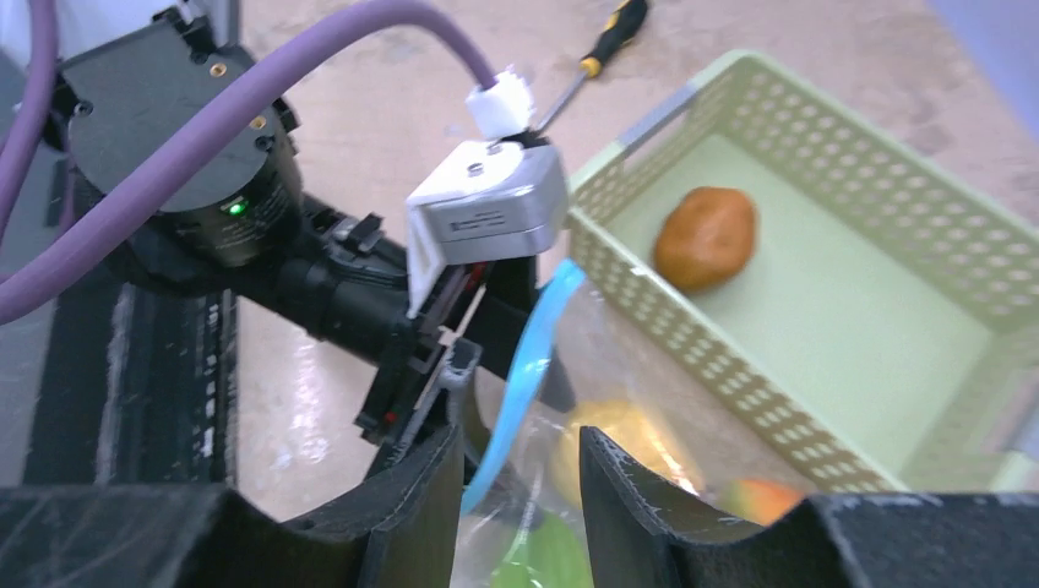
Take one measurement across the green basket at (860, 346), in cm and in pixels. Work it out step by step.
Physical size ≈ 21.6 cm
Edge pixels: (730, 408), (941, 170)
Apparent size = √((941 - 730)² + (408 - 170)²) = 318 px
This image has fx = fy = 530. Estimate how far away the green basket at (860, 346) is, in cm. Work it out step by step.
Depth = focal length × physical size / apparent size = 530 × 21.6 / 318 = 36.0 cm
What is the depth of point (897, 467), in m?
0.350
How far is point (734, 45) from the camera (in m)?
0.523
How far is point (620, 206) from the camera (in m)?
0.428
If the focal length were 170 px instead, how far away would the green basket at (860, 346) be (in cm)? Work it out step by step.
Depth = focal length × physical size / apparent size = 170 × 21.6 / 318 = 11.5 cm
